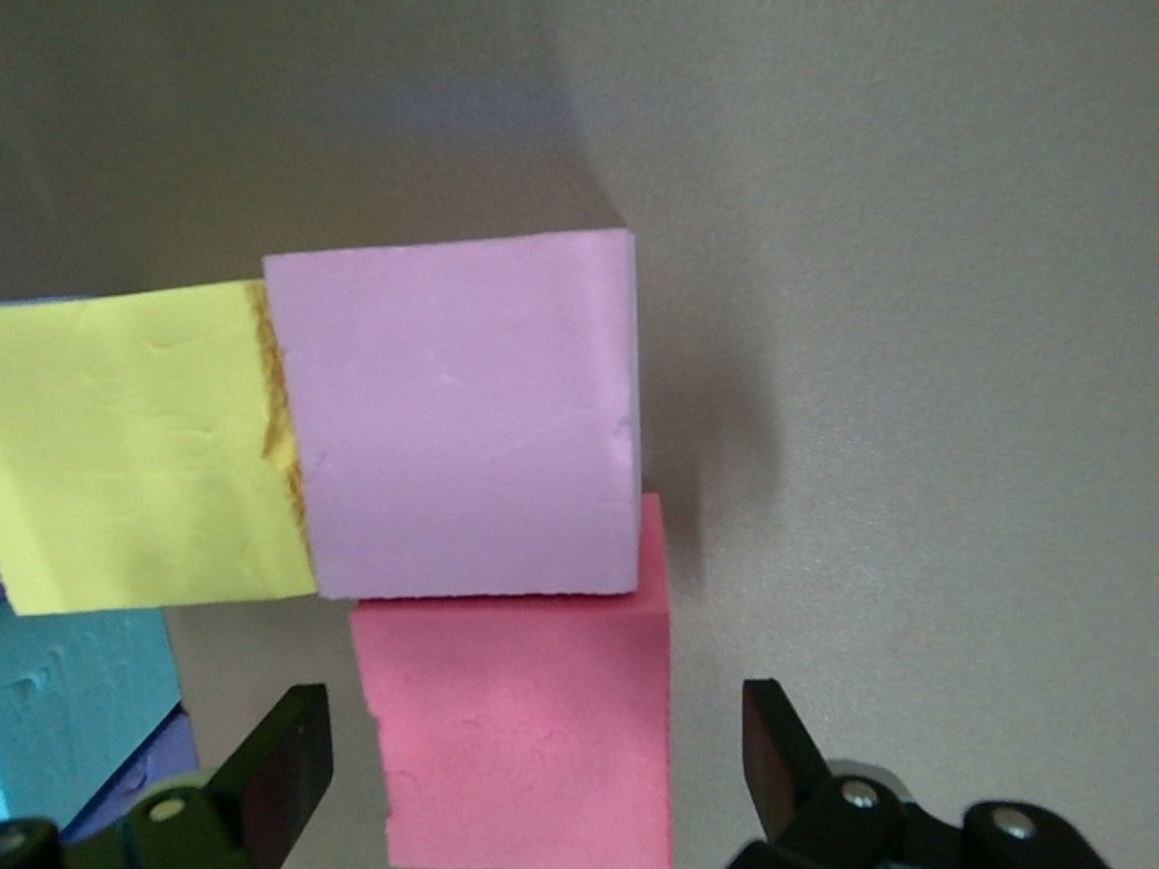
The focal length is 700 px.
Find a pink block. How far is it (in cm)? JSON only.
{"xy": [520, 706], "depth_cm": 13.2}
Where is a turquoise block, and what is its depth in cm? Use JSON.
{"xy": [91, 687], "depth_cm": 17.4}
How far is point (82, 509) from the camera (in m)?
0.13
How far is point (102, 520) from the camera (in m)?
0.13
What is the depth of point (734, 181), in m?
0.16
